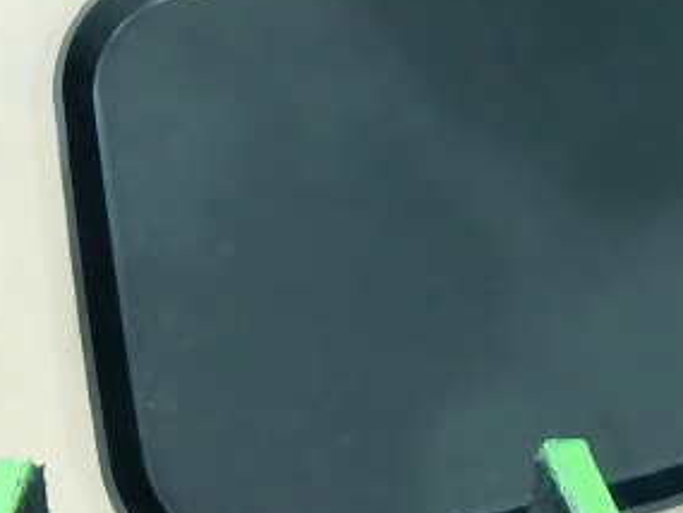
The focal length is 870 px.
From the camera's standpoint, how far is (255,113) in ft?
1.151

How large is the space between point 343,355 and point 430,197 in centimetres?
7.1

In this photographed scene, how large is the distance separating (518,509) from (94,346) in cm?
17.0

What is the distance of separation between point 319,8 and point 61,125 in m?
0.121

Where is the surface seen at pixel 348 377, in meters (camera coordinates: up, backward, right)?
(-0.045, -0.323, 0.003)

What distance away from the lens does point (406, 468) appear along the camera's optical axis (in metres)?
0.315

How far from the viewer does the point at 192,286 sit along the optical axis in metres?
0.333

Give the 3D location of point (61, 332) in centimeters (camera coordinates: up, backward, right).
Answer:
(-3.1, -33.5, -11.2)

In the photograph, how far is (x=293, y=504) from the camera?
0.312 meters

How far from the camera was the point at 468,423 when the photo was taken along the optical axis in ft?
1.044

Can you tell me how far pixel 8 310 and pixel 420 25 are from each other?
0.689ft

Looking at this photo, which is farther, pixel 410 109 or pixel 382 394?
pixel 410 109

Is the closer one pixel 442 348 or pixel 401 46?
pixel 442 348

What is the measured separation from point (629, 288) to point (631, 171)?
0.161 ft

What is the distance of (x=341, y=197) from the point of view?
0.341 meters

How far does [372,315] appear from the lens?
32.9 cm

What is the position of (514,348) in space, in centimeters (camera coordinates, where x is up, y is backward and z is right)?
(-3.5, -32.5, 6.6)

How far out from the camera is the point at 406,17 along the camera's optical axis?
36.1cm

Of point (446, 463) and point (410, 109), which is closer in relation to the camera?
point (446, 463)

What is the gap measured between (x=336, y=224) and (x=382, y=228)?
18 mm

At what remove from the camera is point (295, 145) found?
34.7 cm
